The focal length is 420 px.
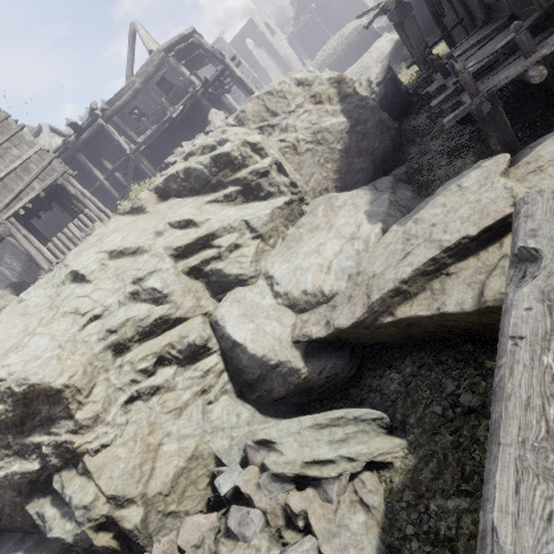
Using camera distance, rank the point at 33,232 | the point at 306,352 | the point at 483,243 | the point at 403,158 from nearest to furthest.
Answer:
the point at 483,243
the point at 306,352
the point at 403,158
the point at 33,232

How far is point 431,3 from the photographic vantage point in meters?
21.7

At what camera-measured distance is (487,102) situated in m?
8.66

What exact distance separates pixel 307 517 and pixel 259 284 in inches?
226

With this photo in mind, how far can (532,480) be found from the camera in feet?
9.15

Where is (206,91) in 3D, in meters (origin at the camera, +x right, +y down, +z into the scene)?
(-3.88, -10.15, 22.60)

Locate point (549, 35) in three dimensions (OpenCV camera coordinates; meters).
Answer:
(5.83, -5.22, 9.28)

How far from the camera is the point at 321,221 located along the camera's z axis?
509 inches

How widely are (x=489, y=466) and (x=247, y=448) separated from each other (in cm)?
618

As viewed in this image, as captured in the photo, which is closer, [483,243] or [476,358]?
[483,243]

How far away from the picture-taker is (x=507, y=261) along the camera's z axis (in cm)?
639

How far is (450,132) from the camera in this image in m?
15.6

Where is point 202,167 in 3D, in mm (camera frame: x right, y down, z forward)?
(-2391, -3513, 13248)

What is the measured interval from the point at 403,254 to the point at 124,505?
23.5ft

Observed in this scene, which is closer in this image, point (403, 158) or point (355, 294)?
point (355, 294)

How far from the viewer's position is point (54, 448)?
28.7ft

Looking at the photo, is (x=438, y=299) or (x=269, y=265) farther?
(x=269, y=265)

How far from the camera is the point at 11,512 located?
9.67m

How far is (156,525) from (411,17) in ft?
53.4

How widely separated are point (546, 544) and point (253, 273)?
30.4 feet

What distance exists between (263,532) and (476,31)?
15.6 meters

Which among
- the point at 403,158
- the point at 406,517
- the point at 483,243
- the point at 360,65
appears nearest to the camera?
the point at 406,517

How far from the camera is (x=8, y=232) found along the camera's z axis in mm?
16382
